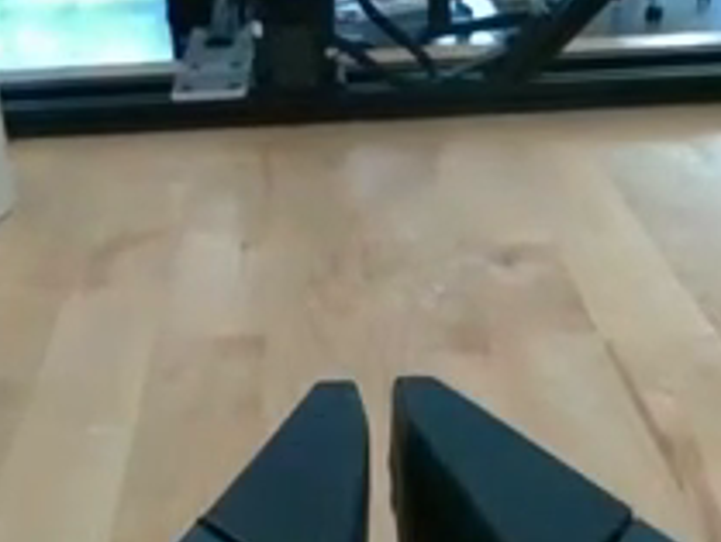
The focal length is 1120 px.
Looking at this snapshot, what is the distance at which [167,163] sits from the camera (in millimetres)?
680

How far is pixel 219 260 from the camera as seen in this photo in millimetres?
553

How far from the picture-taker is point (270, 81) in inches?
29.17

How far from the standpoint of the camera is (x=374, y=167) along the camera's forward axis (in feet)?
2.17

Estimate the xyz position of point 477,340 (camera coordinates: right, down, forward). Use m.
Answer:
(0.048, 0.028, 0.477)

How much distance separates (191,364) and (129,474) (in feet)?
0.25

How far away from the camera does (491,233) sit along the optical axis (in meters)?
0.57

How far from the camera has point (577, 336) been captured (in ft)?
1.57

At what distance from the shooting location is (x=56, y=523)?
37.3 cm

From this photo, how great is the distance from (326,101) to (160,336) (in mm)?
298

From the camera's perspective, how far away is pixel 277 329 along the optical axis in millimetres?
489

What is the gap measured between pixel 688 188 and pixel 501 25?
29.4 cm

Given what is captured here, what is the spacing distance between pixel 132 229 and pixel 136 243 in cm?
2.1

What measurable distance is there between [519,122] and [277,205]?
0.19 meters

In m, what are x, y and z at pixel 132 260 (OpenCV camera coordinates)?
(-0.116, -0.005, 0.556)

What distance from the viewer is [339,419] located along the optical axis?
0.09 metres

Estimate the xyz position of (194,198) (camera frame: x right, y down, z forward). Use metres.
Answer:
(-0.095, -0.041, 0.626)
